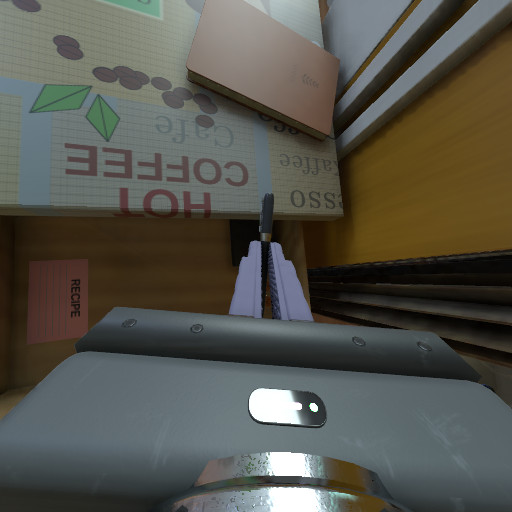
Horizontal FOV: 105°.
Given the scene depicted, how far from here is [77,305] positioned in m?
0.32

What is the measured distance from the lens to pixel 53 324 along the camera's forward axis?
0.31 metres

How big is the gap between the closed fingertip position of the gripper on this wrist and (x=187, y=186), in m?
0.13

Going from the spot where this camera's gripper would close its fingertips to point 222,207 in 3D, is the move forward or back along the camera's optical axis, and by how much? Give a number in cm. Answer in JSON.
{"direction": "forward", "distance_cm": 4.0}

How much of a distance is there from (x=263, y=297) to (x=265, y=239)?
0.06m

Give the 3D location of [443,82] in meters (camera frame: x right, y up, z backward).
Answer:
(0.195, 0.181, -0.204)

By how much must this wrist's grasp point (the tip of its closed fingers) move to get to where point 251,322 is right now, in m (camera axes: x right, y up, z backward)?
(-0.011, -0.029, 0.133)

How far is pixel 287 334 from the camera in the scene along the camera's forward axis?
71 millimetres

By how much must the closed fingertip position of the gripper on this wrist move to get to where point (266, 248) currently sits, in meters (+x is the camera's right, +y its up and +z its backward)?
(0.002, 0.004, 0.005)

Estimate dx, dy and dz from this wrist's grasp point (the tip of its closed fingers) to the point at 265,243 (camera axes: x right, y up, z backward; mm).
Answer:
(1, 9, 6)

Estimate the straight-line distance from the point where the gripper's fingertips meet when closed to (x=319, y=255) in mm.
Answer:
241

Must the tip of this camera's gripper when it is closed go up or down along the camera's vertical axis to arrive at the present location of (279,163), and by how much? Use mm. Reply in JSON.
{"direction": "up", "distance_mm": 129}

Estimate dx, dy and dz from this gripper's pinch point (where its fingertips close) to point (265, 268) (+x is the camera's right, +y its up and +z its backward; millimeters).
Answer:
(1, -17, 5)

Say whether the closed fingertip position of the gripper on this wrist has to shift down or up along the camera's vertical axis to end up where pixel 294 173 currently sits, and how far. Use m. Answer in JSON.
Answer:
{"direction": "up", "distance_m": 0.117}

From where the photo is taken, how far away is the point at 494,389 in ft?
3.56

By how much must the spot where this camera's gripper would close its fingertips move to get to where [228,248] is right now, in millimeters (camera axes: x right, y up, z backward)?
(-66, 12, -201)

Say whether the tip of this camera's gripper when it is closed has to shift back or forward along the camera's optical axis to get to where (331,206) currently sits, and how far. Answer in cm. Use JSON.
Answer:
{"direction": "forward", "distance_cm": 9.3}

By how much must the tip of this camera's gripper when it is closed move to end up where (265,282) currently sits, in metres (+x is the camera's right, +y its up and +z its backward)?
(0.001, -0.031, 0.005)
